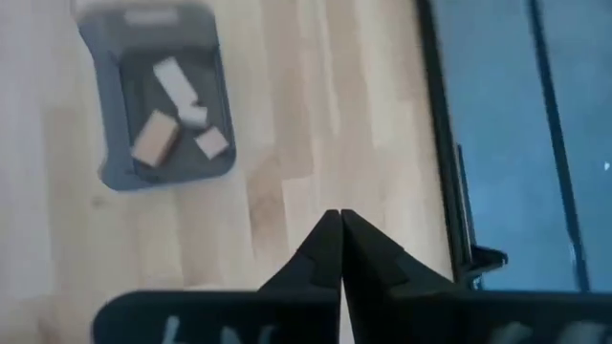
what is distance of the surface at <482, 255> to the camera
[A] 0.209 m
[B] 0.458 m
[B] 0.458 m
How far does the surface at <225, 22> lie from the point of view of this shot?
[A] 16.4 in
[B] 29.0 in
[A] 16.4 in
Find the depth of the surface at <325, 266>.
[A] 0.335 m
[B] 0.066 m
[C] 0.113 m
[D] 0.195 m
[B] 0.066 m
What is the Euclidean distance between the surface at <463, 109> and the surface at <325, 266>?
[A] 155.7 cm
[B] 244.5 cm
[A] 155.7 cm
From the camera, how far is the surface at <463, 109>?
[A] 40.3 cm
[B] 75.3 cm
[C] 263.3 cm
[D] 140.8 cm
[D] 140.8 cm
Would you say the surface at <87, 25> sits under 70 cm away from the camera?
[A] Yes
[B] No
[A] Yes
